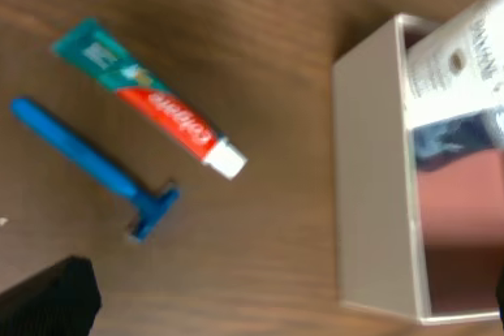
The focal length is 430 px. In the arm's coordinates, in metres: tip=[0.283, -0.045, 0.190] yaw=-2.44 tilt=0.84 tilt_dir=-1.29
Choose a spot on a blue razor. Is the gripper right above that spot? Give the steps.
Blue razor: pixel (90, 153)
Where the gripper would land: (155, 260)
Gap right in the image: about -0.047 m
Gap up in the image: about 0.063 m
Image right, in the arm's axes = (cos(yaw), sin(yaw)) = (cos(-2.44), sin(-2.44)) = (-0.764, -0.645)
Image up, in the arm's axes = (-sin(yaw), cos(yaw)) = (0.645, -0.764)
Move = gap right * image right + gap up * image up = -0.047 * (-0.764, -0.645) + 0.063 * (0.645, -0.764) = (0.077, -0.018) m
New position = tip + move = (0.283, -0.045) + (0.077, -0.018) = (0.360, -0.063) m
Distance to move = sqrt(0.077^2 + (-0.018)^2) = 0.079 m
Lined up (within 0.02 m)? 0.079 >= 0.02, so no
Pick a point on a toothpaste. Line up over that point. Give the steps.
Toothpaste: pixel (149, 98)
Where the gripper would land: (155, 260)
Gap right in the image: about -0.016 m
Gap up in the image: about 0.104 m
Image right, in the arm's axes = (cos(yaw), sin(yaw)) = (cos(-2.44), sin(-2.44)) = (-0.764, -0.645)
Image up, in the arm's axes = (-sin(yaw), cos(yaw)) = (0.645, -0.764)
Move = gap right * image right + gap up * image up = -0.016 * (-0.764, -0.645) + 0.104 * (0.645, -0.764) = (0.079, -0.069) m
New position = tip + move = (0.283, -0.045) + (0.079, -0.069) = (0.362, -0.114) m
Distance to move = sqrt(0.079^2 + (-0.069)^2) = 0.105 m
Lined up before moving (within 0.02 m)? 0.105 >= 0.02, so no
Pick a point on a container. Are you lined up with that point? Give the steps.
Container: pixel (374, 190)
Where the gripper would land: (155, 260)
Gap right in the image: about 0.128 m
Gap up in the image: about 0.046 m
Image right, in the arm's axes = (cos(yaw), sin(yaw)) = (cos(-2.44), sin(-2.44)) = (-0.764, -0.645)
Image up, in the arm's axes = (-sin(yaw), cos(yaw)) = (0.645, -0.764)
Move = gap right * image right + gap up * image up = 0.128 * (-0.764, -0.645) + 0.046 * (0.645, -0.764) = (-0.068, -0.118) m
New position = tip + move = (0.283, -0.045) + (-0.068, -0.118) = (0.215, -0.163) m
Distance to move = sqrt((-0.068)^2 + (-0.118)^2) = 0.136 m
Lined up (within 0.02 m)? 0.136 >= 0.02, so no
